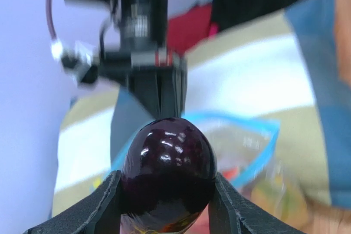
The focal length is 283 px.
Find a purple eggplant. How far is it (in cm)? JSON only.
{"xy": [168, 175], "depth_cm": 11.5}
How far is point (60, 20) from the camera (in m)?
0.760
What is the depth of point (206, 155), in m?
0.123
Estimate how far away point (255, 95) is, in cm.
42.9
